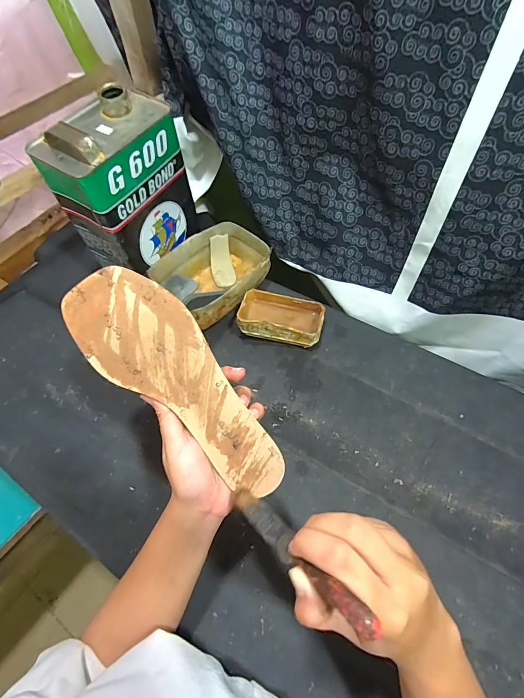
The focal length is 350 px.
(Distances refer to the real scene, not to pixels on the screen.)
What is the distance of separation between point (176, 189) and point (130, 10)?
11.93 inches

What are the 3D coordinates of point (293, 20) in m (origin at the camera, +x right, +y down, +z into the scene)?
(0.041, -0.428, 0.454)

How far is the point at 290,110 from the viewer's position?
533 mm

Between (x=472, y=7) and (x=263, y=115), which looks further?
(x=263, y=115)

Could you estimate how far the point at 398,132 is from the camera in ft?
1.520

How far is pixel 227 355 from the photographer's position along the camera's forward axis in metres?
0.578

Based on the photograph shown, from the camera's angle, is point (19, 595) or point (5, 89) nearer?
point (5, 89)

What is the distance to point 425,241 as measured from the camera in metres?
0.548

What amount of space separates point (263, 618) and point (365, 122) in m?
0.629

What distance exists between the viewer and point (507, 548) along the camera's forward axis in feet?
1.376

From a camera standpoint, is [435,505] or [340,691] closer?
[340,691]

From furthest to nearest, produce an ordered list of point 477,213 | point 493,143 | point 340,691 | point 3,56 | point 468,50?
point 3,56, point 477,213, point 493,143, point 468,50, point 340,691

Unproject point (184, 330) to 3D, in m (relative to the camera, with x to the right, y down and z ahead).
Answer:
(-0.064, -0.016, 0.289)

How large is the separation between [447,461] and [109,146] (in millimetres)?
606

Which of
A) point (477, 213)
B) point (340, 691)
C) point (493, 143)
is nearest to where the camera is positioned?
point (340, 691)

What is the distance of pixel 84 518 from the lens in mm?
427

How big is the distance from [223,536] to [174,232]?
448 mm

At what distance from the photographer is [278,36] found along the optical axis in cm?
48.2

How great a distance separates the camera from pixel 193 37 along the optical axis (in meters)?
0.472

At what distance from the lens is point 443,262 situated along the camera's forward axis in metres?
0.552

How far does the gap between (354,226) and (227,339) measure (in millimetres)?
294

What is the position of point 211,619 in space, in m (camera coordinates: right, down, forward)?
(-0.053, 0.283, 0.365)

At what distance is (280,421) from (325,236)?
13.51 inches
